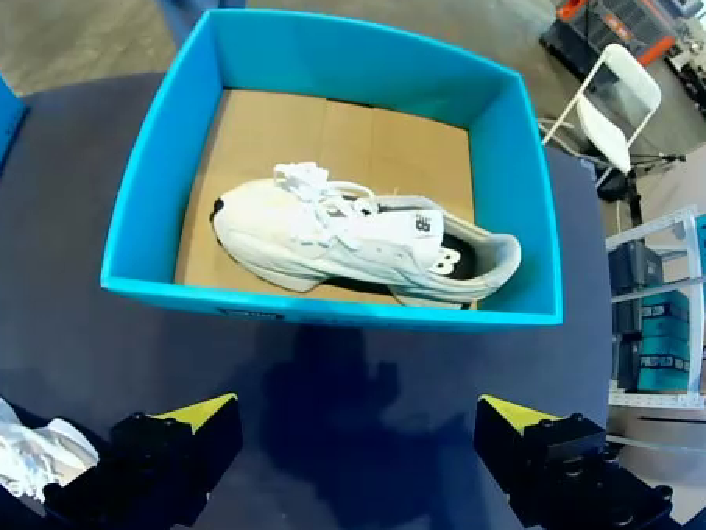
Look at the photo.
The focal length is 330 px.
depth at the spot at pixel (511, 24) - 1940 millimeters
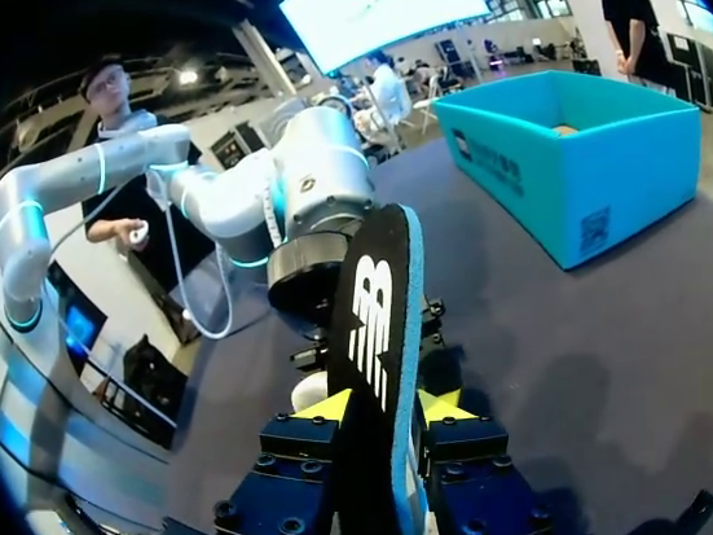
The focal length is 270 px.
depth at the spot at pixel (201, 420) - 337 millimeters
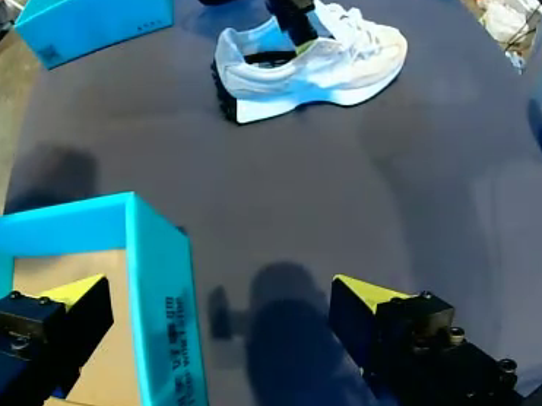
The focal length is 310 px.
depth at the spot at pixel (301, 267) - 339 millimeters
